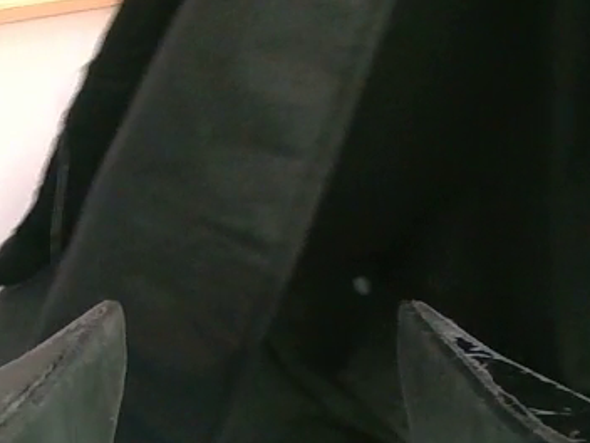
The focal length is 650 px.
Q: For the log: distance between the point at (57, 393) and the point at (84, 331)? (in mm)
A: 21 mm
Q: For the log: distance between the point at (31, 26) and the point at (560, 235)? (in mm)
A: 451 mm
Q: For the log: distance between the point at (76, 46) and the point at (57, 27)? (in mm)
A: 25 mm
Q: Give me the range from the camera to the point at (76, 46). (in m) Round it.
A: 0.50 m
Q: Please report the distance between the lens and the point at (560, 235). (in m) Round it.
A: 0.19 m
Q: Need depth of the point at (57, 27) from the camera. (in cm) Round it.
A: 51 cm
